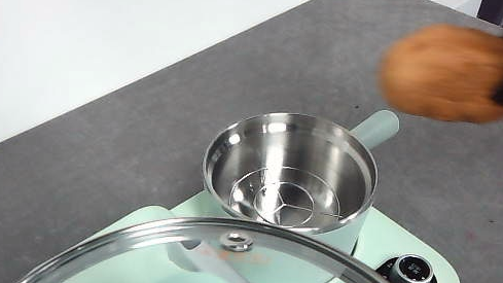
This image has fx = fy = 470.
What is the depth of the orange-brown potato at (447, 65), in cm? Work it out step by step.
Real span ≈ 5.6 cm
Endpoints: (444, 120), (450, 26)
Span in pixels = √((450 − 444)² + (120 − 26)²) = 94 px
Distance = focal length × real span ÷ span in pixels = 470 × 5.6 ÷ 94 = 28.0 cm
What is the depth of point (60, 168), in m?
0.653
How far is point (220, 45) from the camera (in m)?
0.852
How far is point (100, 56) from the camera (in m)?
0.724
